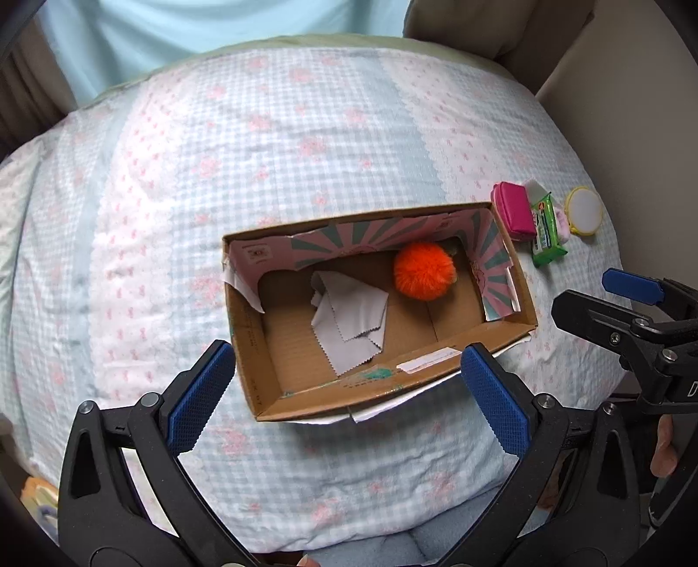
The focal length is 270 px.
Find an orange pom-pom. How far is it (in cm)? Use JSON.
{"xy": [424, 271], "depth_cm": 29.8}
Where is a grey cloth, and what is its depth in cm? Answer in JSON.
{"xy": [349, 315], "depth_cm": 32.7}
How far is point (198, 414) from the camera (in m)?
0.074
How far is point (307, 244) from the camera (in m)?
0.285
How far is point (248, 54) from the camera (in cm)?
44.6
